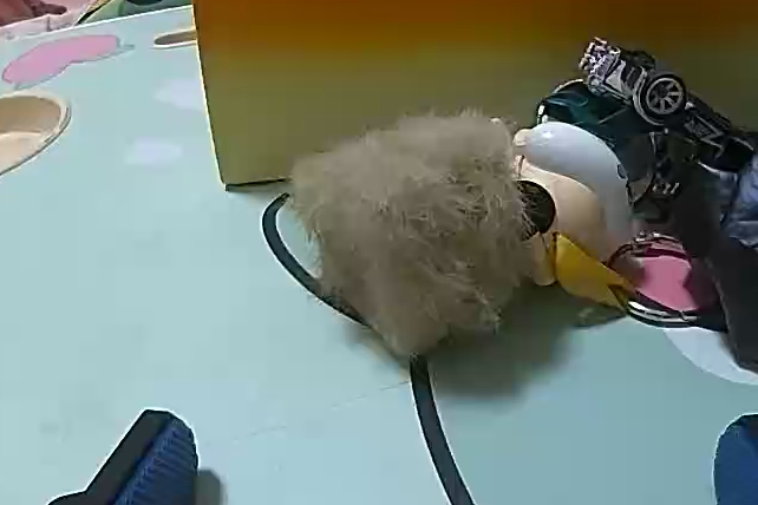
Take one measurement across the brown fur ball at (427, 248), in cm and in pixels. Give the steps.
Actual size ≈ 3.9 cm
Opposite edges: (388, 127), (454, 330)
Apparent size = √((454 - 388)² + (330 - 127)²) = 213 px
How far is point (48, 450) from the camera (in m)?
0.120
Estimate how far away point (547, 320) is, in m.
0.151
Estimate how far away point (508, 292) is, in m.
0.132
